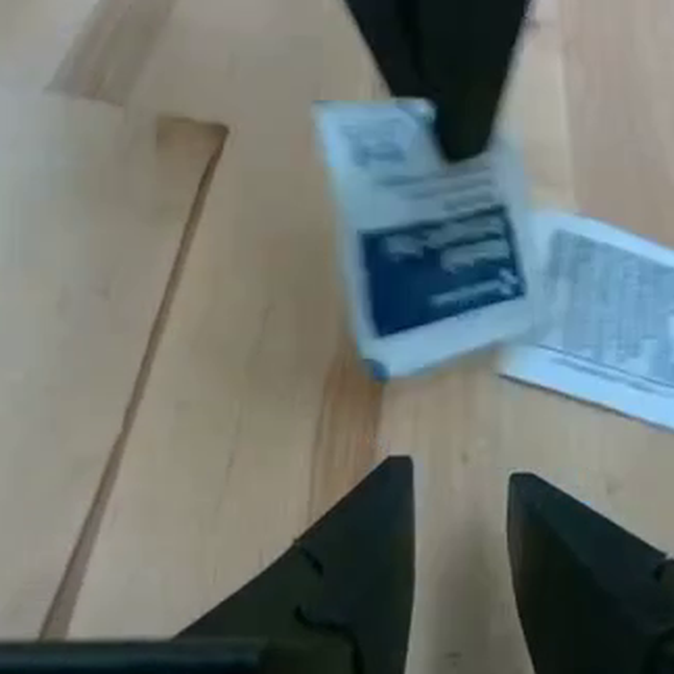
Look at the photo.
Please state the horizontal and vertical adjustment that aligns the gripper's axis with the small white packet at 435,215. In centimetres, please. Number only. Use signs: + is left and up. (0.3, 4.2)
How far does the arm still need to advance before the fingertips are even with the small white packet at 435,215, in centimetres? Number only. 2.8
